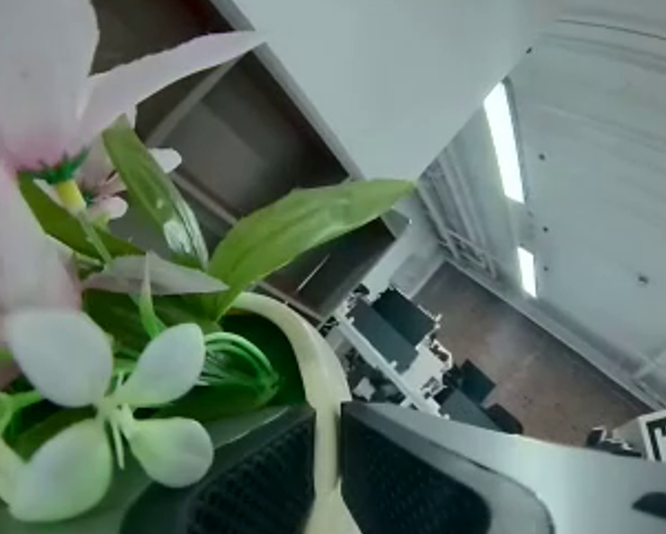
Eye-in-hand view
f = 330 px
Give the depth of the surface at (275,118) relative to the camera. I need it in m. 0.6 metres
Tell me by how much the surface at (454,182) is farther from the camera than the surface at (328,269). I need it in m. 2.9 metres
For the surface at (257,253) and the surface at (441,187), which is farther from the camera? The surface at (441,187)
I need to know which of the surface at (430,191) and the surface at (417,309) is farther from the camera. The surface at (430,191)
